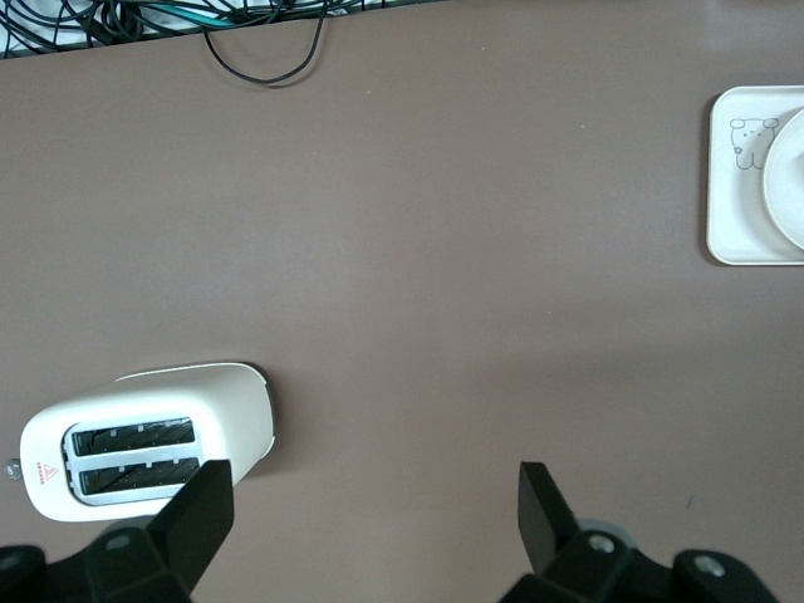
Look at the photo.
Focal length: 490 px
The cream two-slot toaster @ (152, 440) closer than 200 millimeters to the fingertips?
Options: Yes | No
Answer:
No
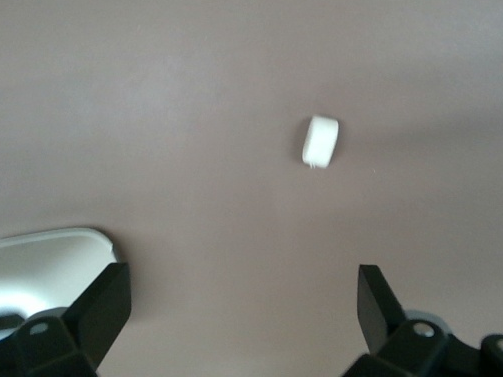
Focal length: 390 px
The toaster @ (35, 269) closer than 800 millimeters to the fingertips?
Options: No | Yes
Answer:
Yes
